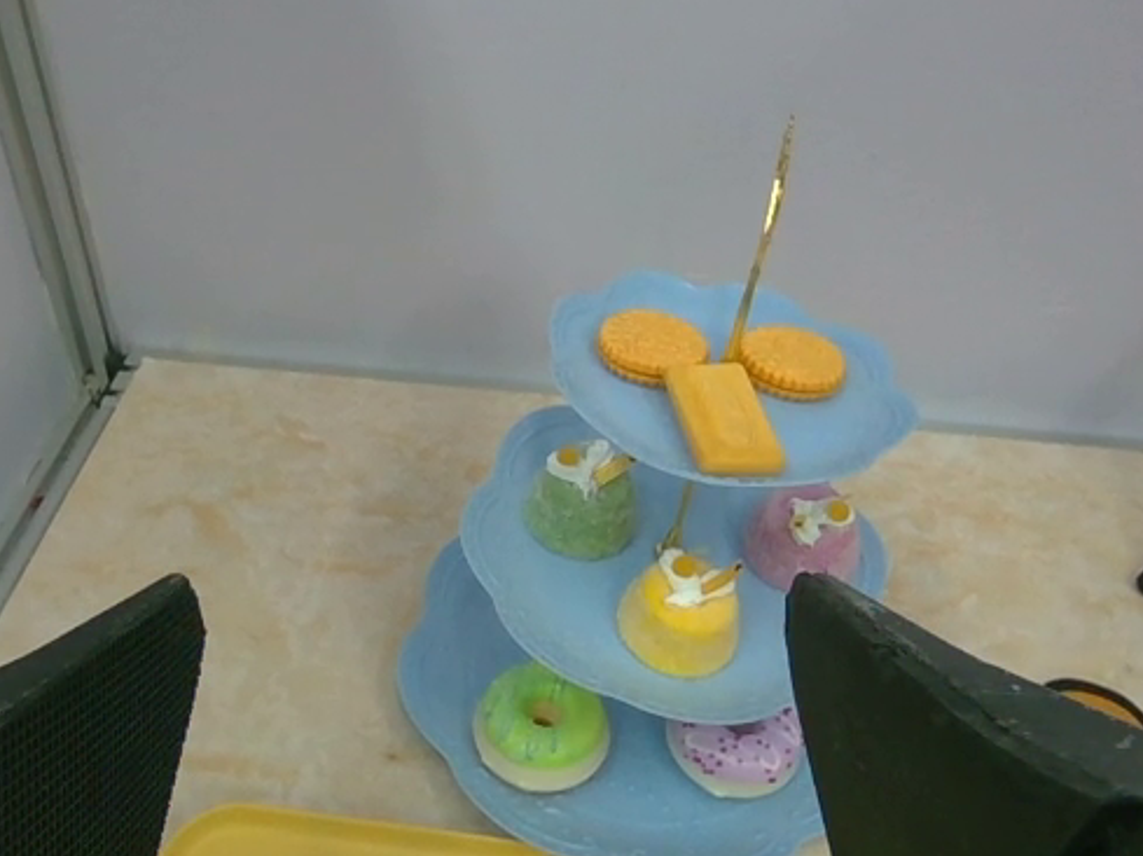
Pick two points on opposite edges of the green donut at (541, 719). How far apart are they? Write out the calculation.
Real size ≈ 6.7 cm
Opposite edges: (484, 695), (605, 755)
Size in pixels = sqrt((605 - 484)^2 + (755 - 695)^2) = 135 px
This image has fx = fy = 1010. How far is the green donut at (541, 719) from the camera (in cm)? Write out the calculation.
Distance from the camera = focal length * real size / size in pixels = 1010 * 6.7 / 135 = 50.1 cm
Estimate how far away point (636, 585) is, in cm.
45.5
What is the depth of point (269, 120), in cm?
66.2
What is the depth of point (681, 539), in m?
0.488
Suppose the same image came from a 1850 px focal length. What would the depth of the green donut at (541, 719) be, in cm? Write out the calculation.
Distance from the camera = focal length * real size / size in pixels = 1850 * 6.7 / 135 = 91.8 cm
